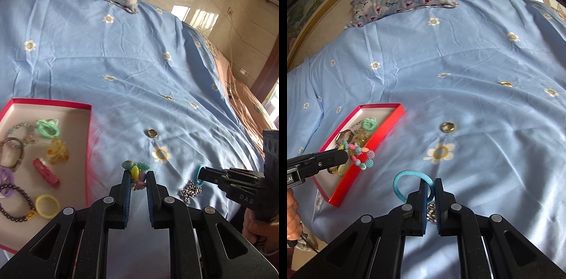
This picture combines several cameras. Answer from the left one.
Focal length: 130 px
[request] Could you work out the distance between the blue flowered bedsheet located at x=122, y=64 and the spot at pixel x=99, y=132? Give it in centimeters.
[reply] 33.8
[request] How far back from the lens is the blue flowered bedsheet located at x=122, y=64? Give it in centimeters.
[reply] 45.1
[request] dist the spot at pixel x=81, y=153 to the spot at pixel x=111, y=246? Give it in centimeters.
[reply] 15.7
[request] The spot at pixel x=111, y=175 is how far from the spot at pixel x=58, y=186? Give it in centimeters.
[reply] 8.7
[request] Depth of the spot at pixel x=81, y=153 minus depth of the spot at pixel x=58, y=186? Give it in centimeters.
[reply] 5.2
[request] The spot at pixel x=111, y=175 is less than 9 cm from camera, true? Return a boolean.
[reply] false
[request] Compute the depth of the spot at pixel x=185, y=222 in camera coordinates. Give it in centimeters.
[reply] 5.7
[request] Checking: how far is the spot at pixel x=231, y=90 from the spot at pixel x=185, y=222? Give it in centimeters.
[reply] 124.0
